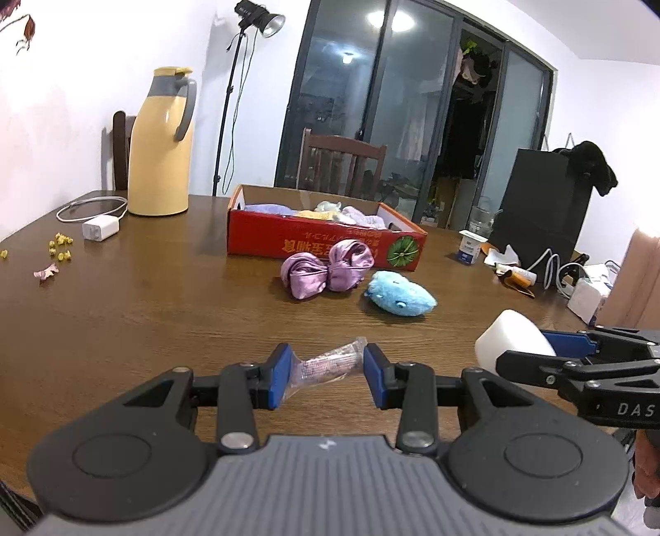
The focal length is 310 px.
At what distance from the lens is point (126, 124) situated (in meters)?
0.69

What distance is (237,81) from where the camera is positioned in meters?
1.62

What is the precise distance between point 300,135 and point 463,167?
1.82 m

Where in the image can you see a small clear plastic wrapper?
[328,365]

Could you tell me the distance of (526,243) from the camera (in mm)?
678

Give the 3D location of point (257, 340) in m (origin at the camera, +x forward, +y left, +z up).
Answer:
(0.292, 0.071, -0.063)

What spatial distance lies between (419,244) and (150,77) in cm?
118.2

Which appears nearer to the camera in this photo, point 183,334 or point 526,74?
point 183,334

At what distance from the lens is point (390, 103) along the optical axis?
204.0 centimetres

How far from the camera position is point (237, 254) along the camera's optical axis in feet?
1.51

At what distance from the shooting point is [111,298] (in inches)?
11.41

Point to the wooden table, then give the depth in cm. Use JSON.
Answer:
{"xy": [144, 313], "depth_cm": 28.4}

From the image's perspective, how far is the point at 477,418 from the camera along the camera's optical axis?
2.68 inches

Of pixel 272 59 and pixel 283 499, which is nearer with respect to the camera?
pixel 283 499

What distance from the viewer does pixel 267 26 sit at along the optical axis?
1324 millimetres

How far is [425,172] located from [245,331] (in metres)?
2.32

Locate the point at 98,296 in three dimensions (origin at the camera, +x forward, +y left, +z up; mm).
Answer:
(287, 271, -24)

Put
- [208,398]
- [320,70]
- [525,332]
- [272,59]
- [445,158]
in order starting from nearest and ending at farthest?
1. [208,398]
2. [525,332]
3. [272,59]
4. [320,70]
5. [445,158]

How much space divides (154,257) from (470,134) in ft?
10.42
